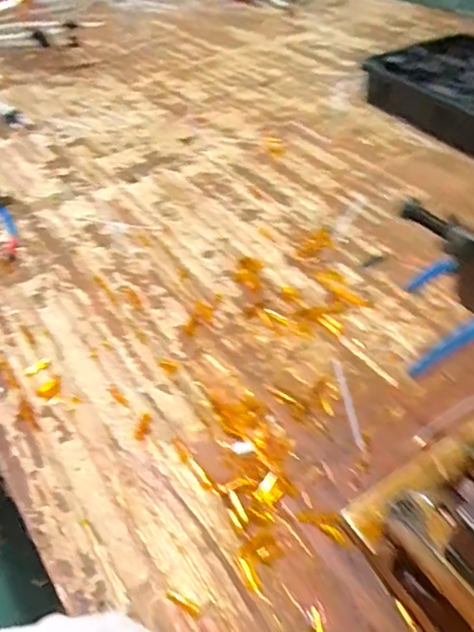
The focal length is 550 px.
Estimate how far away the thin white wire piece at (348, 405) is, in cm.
49.1
